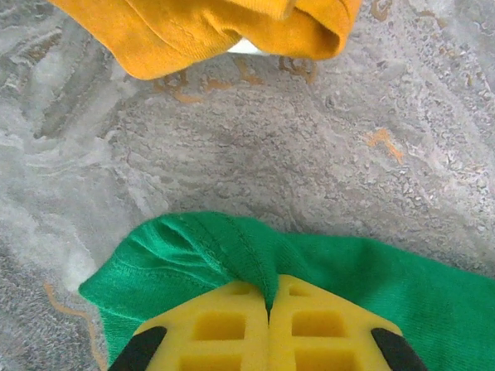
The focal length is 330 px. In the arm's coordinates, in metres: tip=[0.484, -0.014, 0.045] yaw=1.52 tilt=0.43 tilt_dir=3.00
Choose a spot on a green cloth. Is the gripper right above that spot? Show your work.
Green cloth: pixel (459, 317)
Where the gripper would land: (265, 268)
Offset right in the image ≈ 0.066 m
Offset up in the image ≈ -0.015 m
Image right, in the arm's axes = (cos(yaw), sin(yaw)) = (cos(1.52), sin(1.52)) = (0.051, 0.999)
Image up, in the arm's axes = (-sin(yaw), cos(yaw)) = (-0.999, 0.051)
Move = offset right * image right + offset up * image up = 0.066 * (0.051, 0.999) + (-0.015) * (-0.999, 0.051) = (0.018, 0.065) m
New position = tip + move = (0.484, -0.014) + (0.018, 0.065) = (0.502, 0.051) m
Distance to move = sqrt(0.018^2 + 0.065^2) = 0.067 m
Lined up (within 0.02 m)? 0.067 >= 0.02, so no
